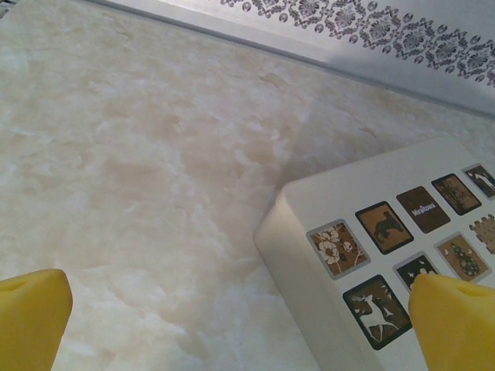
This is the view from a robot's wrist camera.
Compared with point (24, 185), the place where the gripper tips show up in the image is lower.
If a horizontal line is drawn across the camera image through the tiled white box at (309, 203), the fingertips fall below it.
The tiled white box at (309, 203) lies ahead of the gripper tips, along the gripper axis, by 6 in.
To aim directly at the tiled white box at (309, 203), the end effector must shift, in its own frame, down.
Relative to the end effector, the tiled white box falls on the right.
